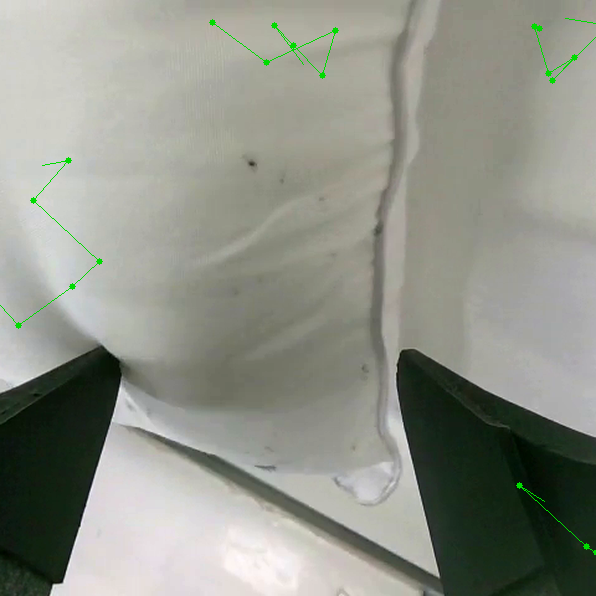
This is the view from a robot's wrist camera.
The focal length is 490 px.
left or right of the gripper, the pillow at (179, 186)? Left, judging by the image.
